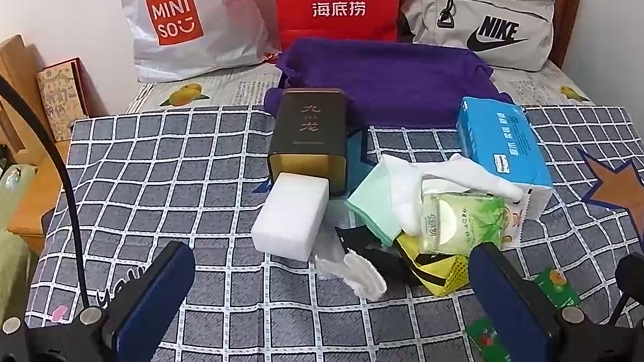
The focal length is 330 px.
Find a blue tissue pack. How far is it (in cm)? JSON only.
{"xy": [494, 132], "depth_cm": 34.5}
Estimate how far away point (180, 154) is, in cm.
39.8
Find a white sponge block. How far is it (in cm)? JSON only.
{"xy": [285, 227], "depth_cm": 27.4}
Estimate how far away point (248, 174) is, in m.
0.376
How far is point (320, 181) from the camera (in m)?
0.317
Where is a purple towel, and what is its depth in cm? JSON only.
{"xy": [396, 84], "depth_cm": 52.4}
